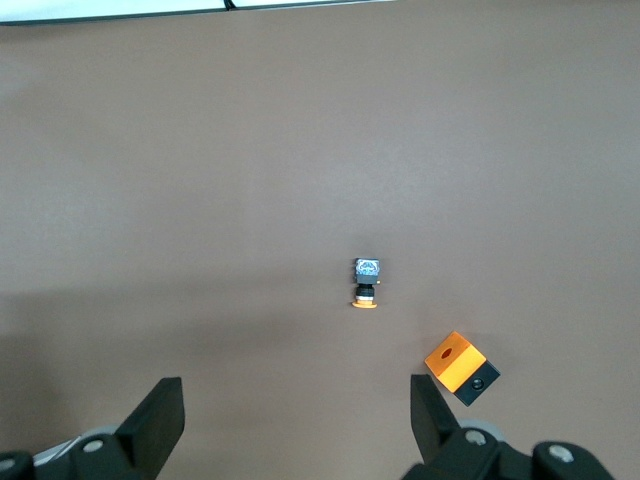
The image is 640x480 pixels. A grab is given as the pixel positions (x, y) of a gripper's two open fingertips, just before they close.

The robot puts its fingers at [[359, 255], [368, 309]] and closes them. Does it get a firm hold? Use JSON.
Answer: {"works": true}

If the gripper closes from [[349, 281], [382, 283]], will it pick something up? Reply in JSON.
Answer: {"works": true}

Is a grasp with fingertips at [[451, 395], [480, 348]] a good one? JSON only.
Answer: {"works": true}

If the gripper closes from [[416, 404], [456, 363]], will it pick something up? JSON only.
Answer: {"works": false, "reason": "finger_hits_object"}

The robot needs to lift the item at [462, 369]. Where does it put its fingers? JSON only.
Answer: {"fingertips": [[443, 389], [481, 348]]}

